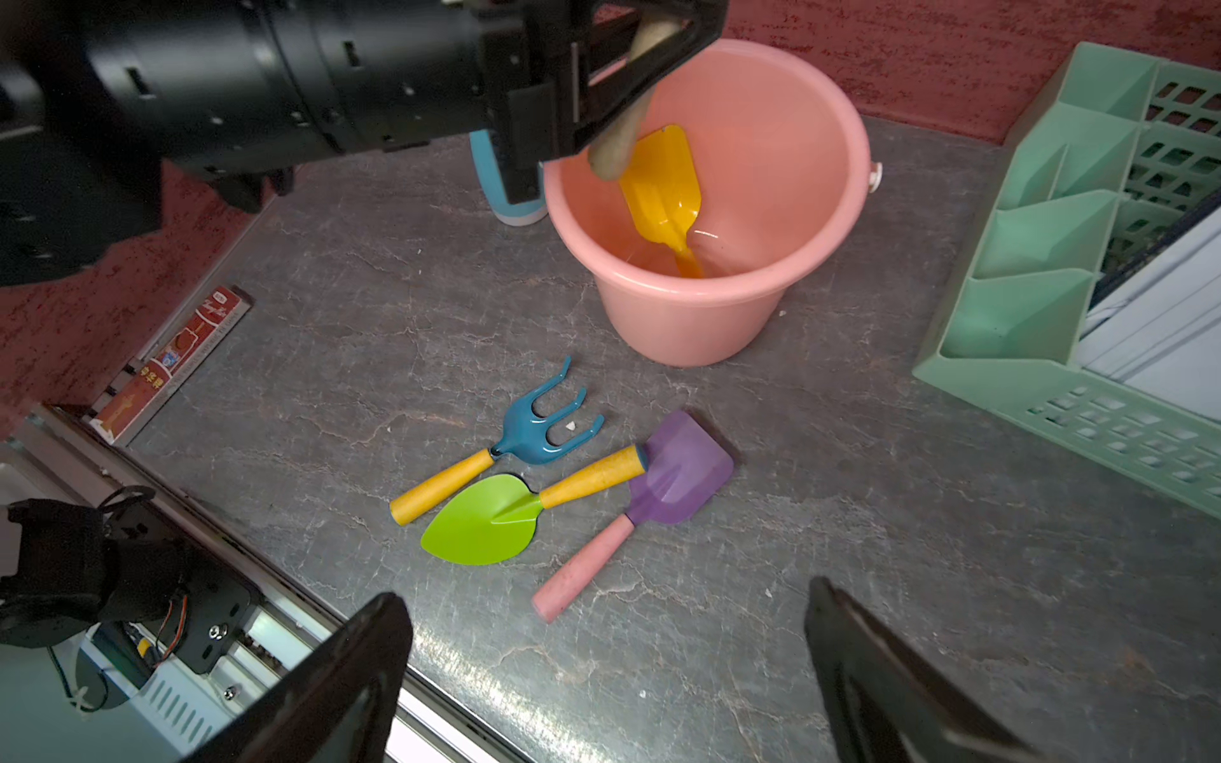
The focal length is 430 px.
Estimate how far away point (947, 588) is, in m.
0.339
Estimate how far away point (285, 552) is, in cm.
41.5
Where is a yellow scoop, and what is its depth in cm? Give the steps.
Pixel: (659, 184)
Opposite edges: (631, 214), (701, 197)
Size in the image = √((701 - 631)² + (214 - 197)²) = 72 px
True size ≈ 6.6 cm
Depth = focal length × true size / size in the image = 430 × 6.6 / 72 = 39.4 cm
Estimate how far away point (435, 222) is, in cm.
54.3
